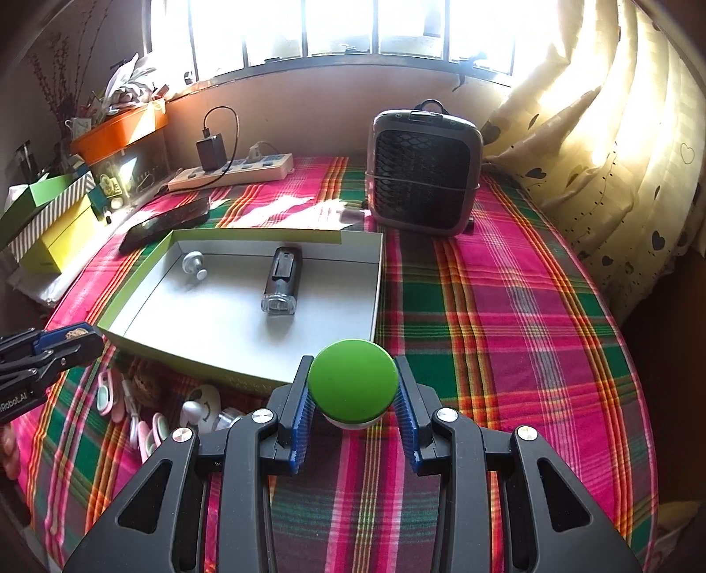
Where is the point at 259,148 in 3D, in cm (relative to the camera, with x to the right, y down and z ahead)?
(-17.2, -27.8, 43.8)

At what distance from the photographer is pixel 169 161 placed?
0.55 metres

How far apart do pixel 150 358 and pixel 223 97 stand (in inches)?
22.77

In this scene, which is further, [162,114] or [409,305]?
[162,114]

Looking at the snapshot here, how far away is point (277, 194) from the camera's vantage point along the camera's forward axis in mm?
371

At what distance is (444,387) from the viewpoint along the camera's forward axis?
0.17 m

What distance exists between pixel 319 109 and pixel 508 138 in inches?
14.67

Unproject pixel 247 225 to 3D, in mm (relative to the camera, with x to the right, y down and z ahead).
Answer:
(-130, -90, 319)

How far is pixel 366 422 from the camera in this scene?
86 mm

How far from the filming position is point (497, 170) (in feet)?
1.42

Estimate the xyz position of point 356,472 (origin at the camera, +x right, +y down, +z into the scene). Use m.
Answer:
(0.003, 0.105, 0.137)

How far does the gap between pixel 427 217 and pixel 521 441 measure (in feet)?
0.80

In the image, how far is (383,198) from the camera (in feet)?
0.90

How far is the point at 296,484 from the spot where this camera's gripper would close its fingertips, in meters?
0.08

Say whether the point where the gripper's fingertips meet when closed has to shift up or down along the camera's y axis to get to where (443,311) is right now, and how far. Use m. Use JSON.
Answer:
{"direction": "up", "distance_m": 0.023}

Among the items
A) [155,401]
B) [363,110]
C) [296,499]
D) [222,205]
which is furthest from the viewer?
[363,110]

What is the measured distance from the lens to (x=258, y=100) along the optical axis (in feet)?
1.47

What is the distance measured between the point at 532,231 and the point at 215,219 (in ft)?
1.46

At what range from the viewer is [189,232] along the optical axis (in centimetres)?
26.0

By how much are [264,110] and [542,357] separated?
2.083 ft

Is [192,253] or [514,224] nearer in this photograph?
[192,253]

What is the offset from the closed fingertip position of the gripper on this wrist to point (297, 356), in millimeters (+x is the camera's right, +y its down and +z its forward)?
(-40, 8, 62)

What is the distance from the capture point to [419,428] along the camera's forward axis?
70mm

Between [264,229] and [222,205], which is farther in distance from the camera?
[222,205]

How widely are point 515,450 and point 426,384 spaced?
119 millimetres

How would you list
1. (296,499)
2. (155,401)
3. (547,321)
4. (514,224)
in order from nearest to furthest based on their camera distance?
(296,499) < (155,401) < (547,321) < (514,224)

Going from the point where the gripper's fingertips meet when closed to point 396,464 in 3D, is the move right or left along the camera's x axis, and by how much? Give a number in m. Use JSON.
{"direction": "right", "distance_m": 0.027}
